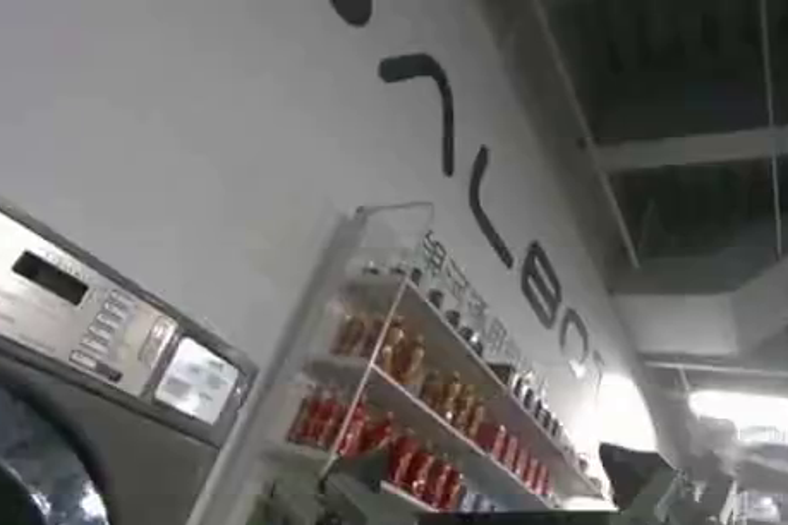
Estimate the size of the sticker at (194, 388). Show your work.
True span ≈ 8.0 cm
Endpoints: (183, 411), (212, 354)
Apparent span = √((212 - 183)² + (411 - 354)²) = 64 px
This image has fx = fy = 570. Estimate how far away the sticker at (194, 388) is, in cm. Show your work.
Distance from the camera = focal length × true span / apparent span = 570 × 8.0 / 64 = 71.2 cm
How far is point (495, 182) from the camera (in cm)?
323.2
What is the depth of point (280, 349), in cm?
200.6
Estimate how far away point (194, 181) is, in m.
1.709
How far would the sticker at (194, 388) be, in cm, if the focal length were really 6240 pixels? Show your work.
Distance from the camera = focal length × true span / apparent span = 6240 × 8.0 / 64 = 780.0 cm
